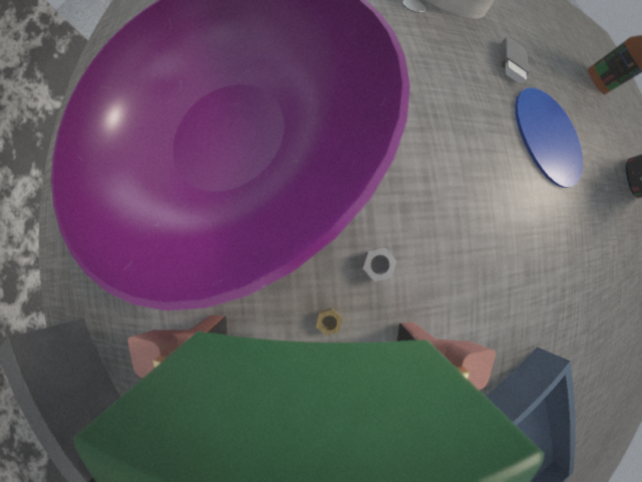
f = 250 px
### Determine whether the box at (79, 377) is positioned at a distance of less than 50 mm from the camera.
No.

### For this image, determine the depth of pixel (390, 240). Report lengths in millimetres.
139

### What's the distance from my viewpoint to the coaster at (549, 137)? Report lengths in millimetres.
137

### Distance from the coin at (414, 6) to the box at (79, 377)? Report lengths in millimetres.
402

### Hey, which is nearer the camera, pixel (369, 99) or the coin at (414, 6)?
pixel (369, 99)

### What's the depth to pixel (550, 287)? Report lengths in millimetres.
136

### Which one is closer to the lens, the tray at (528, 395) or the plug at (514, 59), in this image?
tray

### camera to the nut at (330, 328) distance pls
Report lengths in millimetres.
132

